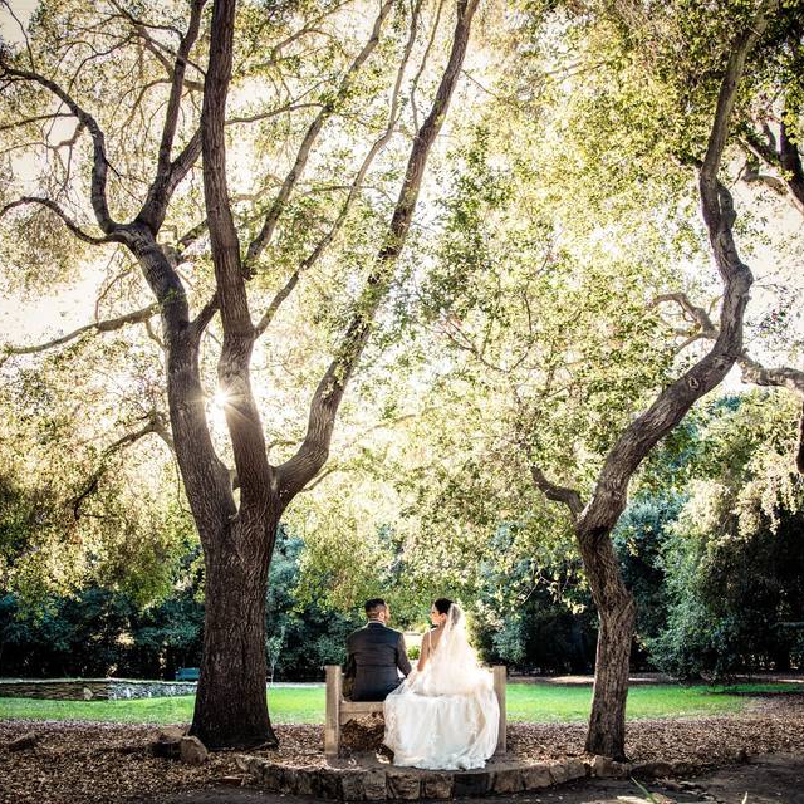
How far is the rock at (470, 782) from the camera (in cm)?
743.8
